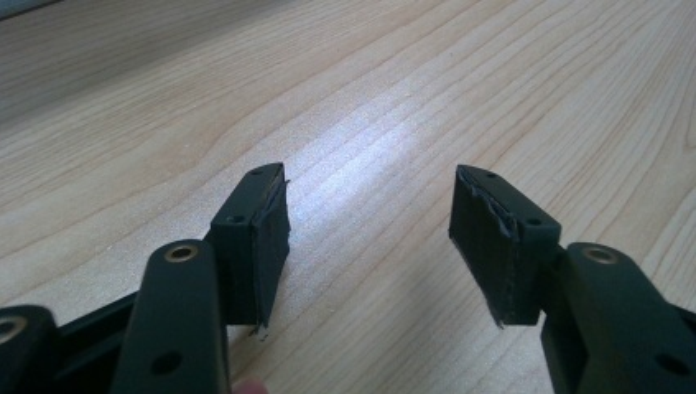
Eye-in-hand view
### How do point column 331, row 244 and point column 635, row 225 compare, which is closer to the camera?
point column 331, row 244

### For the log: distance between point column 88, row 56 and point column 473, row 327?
about 6.4 in

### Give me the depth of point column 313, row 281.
about 4.4 in

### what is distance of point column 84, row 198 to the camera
about 4.3 in

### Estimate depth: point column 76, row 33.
about 5.1 in

